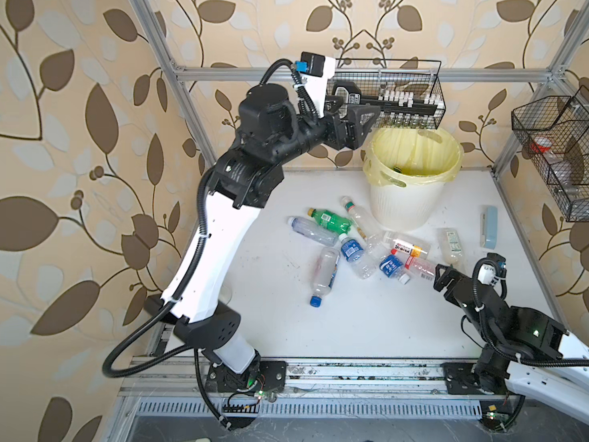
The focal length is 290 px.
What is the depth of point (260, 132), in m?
0.392
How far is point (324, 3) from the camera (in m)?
0.795
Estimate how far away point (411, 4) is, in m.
0.793
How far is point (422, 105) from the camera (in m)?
0.835
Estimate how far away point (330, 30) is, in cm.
84.3
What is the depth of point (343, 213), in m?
1.076
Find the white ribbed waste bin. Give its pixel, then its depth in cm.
(405, 208), 92.9 cm
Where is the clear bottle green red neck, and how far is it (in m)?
(361, 220), 1.026 m
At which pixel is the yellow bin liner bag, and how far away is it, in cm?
(402, 157), 106.0 cm
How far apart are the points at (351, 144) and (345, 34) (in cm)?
53.8
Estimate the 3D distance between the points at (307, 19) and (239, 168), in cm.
62.9
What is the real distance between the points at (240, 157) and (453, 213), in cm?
87.7
